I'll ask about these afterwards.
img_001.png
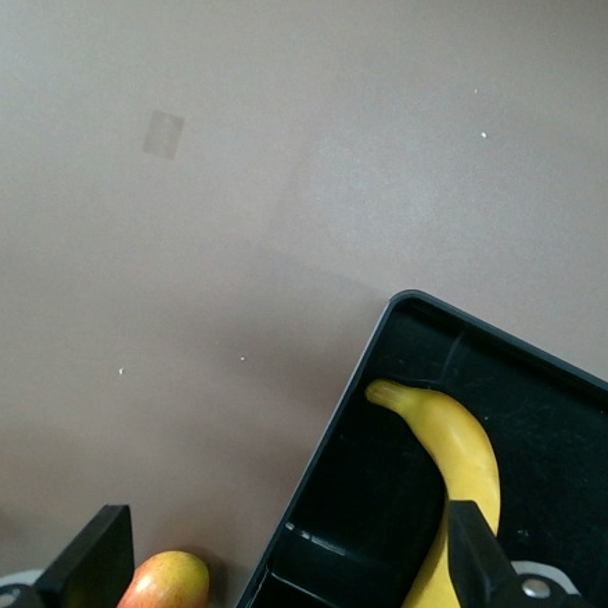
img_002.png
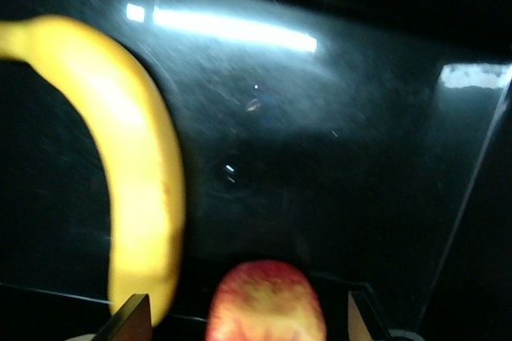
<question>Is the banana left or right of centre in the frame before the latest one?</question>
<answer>Right.</answer>
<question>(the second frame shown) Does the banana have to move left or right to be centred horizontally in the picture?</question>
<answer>Right.</answer>
